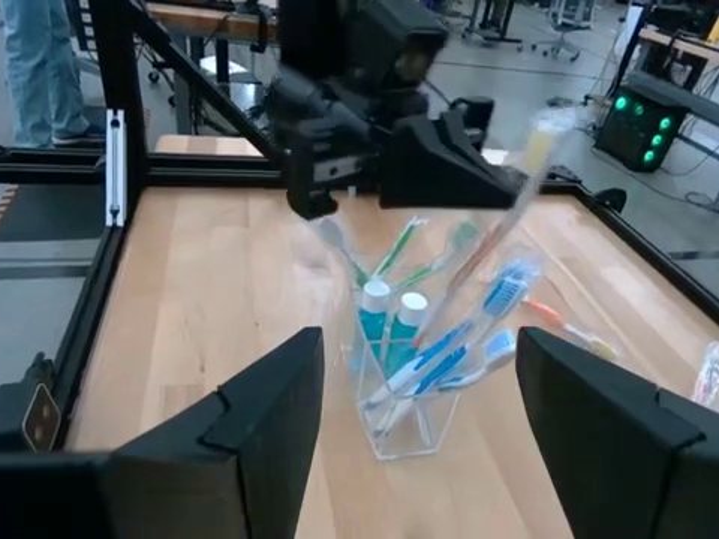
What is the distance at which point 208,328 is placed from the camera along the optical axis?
0.487 metres

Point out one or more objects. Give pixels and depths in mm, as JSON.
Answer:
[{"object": "station", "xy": [414, 360], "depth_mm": 399}, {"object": "plastic-wrapped toothbrush", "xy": [531, 166], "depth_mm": 274}]

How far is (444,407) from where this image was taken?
1.445 feet

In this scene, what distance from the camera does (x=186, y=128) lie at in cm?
187.5

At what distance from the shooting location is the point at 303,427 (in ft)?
0.279

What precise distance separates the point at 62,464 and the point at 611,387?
0.236 ft

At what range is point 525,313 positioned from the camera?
565 millimetres

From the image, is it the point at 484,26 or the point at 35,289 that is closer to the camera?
the point at 35,289

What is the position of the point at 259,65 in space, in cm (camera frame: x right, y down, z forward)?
(-68.8, -142.3, 338.6)

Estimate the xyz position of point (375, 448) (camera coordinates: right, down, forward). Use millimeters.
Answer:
(13, 146, 398)

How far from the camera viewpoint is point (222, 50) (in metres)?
3.128

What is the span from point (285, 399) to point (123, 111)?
2.174 ft

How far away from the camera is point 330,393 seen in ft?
1.442

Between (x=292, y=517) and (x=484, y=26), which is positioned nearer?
(x=292, y=517)

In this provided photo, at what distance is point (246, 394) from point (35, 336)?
1744 millimetres

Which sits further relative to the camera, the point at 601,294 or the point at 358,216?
the point at 358,216

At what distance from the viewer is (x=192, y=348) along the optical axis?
18.31 inches
